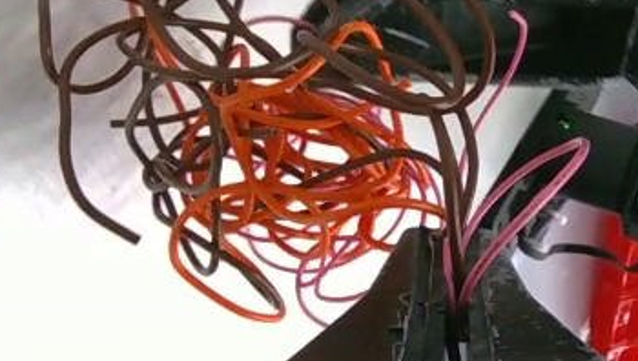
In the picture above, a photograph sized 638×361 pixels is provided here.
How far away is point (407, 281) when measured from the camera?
110mm

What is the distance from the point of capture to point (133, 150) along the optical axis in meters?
0.205

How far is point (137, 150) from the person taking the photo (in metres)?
0.204

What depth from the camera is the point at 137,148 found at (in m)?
0.204

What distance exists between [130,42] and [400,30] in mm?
66

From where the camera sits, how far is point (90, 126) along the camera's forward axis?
201mm

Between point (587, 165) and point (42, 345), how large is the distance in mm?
384

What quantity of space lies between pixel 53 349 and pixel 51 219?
3.7cm

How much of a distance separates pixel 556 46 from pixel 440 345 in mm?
123

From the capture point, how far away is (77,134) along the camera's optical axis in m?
0.198

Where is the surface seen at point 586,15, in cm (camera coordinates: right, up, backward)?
(6.7, 4.1, -18.8)

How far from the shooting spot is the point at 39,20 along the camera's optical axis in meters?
0.179

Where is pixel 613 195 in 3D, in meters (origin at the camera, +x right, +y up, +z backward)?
(0.192, -0.011, -0.495)

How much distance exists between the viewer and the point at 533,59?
192mm

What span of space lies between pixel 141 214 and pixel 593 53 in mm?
127

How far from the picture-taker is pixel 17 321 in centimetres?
20.2

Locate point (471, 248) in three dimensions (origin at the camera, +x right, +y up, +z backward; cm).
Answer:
(2.5, -1.1, -12.6)
